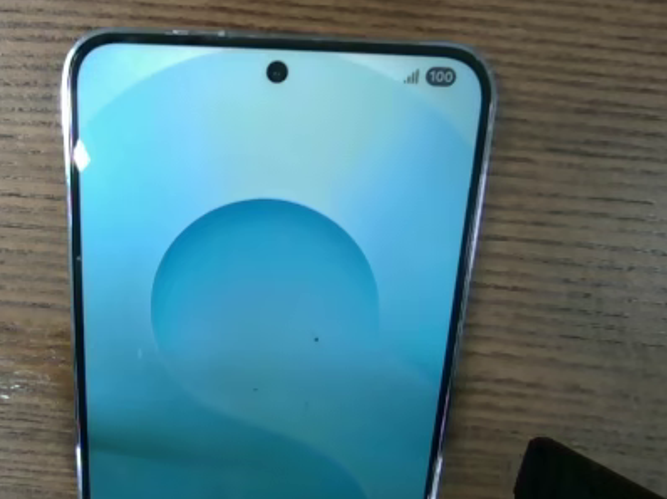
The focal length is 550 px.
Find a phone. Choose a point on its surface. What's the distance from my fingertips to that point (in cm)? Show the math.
Where the fingertips would meet: at (253, 468), depth ≈ 9.5 cm
Phone: at (279, 154), depth ≈ 9.9 cm
Forward = object depth - fingertip depth = 9.9 - 9.5 = 0.4 cm
Right of the fingertips ≈ 0.5 cm
Down from the fingertips ≈ -5.6 cm
Distance = √(forward² + right² + down²) = √(0.4² + 0.5² + (-5.6)²) = 5.6 cm
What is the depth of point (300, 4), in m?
0.096
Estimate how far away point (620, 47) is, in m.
0.097
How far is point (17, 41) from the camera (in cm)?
9.9
